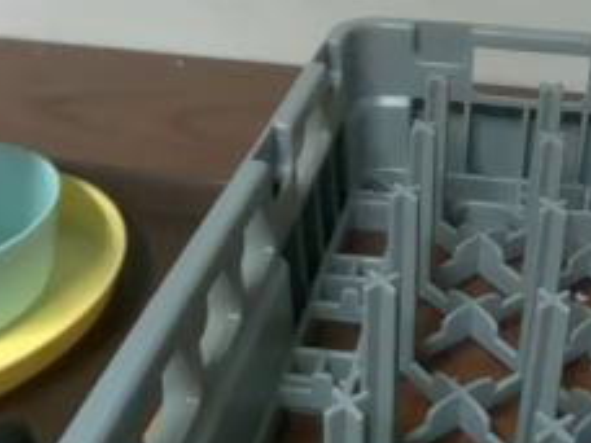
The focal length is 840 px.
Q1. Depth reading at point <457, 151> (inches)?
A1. around 17.6 in

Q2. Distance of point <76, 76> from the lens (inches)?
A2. around 25.0 in

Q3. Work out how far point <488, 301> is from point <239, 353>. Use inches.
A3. around 5.2 in

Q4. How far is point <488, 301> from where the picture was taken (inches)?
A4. around 14.3 in

